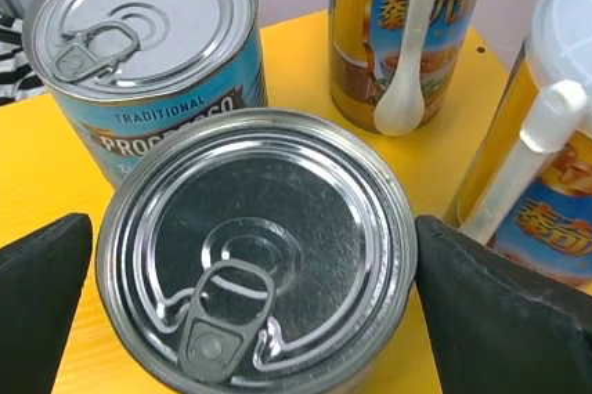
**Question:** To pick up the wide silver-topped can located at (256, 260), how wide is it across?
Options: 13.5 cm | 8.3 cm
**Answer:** 8.3 cm

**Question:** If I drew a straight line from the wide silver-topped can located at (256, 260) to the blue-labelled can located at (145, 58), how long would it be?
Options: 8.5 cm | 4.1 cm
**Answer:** 8.5 cm

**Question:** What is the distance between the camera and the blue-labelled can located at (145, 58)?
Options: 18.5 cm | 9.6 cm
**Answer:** 18.5 cm

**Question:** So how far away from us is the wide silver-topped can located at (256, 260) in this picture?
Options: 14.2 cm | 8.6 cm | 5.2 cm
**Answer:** 14.2 cm

